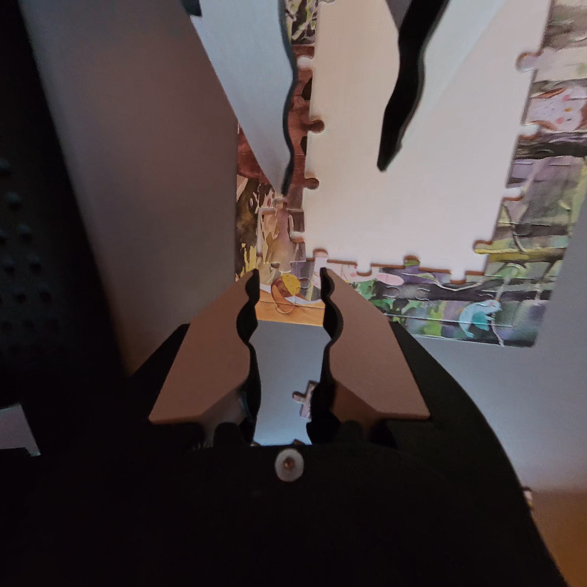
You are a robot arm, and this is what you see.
Q1. Pixel (573,366) or pixel (268,43): which one is nearer the camera? Use a full sentence.
A1. Depth-wise, of pixel (573,366) and pixel (268,43), the nearer is pixel (268,43).

Q2. So how far away from us is pixel (156,400) in this picture? Use a full sentence.
A2. Measured from the camera, pixel (156,400) is 67 mm away.

Q3. Is it more than 90 mm from the camera to pixel (207,221)? True or false?
A3. true

